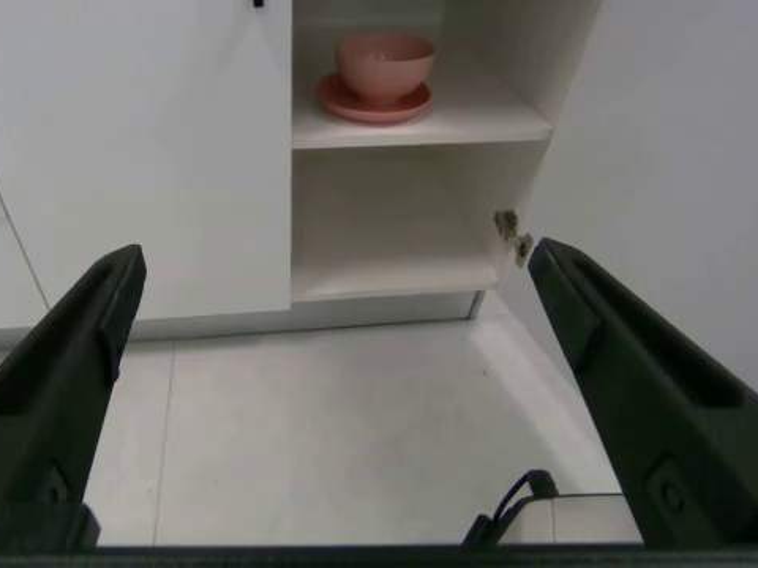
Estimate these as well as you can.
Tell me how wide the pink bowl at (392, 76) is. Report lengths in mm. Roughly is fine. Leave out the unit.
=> 129
